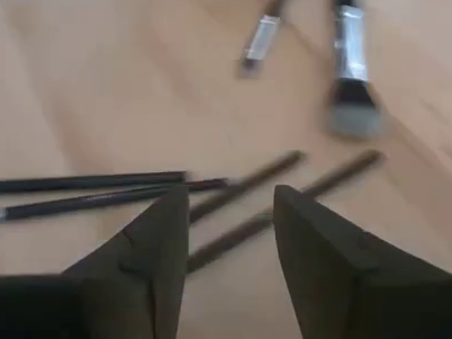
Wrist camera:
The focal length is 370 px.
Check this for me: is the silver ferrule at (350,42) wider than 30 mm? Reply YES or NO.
NO
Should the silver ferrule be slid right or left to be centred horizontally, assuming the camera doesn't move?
Left
